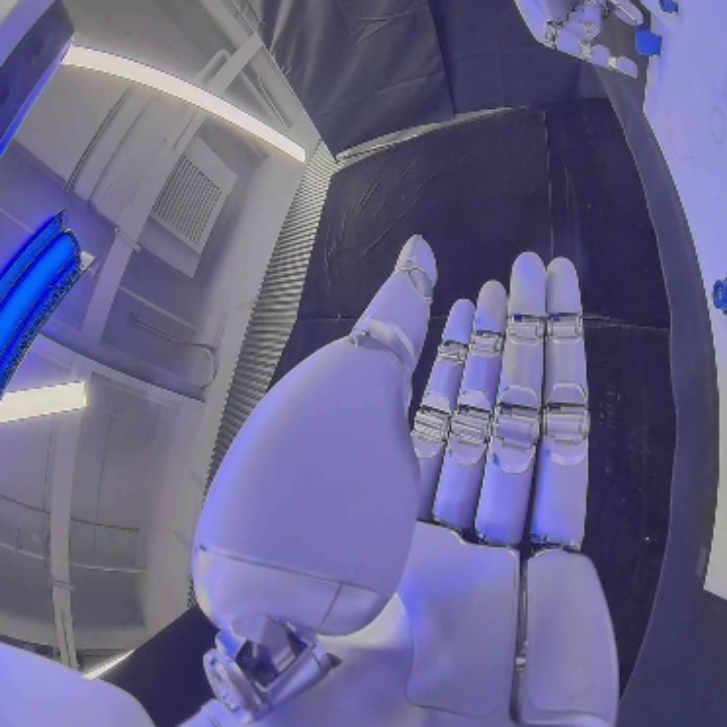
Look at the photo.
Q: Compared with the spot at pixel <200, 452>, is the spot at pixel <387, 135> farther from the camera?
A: nope
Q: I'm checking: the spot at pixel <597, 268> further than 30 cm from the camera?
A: yep
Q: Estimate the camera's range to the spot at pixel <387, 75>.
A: 88.8 cm
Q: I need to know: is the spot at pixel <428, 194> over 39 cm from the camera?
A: yep
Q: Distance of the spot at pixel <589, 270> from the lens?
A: 52.7 cm
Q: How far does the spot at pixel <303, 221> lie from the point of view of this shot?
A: 144.5 cm
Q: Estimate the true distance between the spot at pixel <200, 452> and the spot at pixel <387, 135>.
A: 191.0 cm
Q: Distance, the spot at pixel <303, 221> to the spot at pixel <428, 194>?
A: 80.3 cm
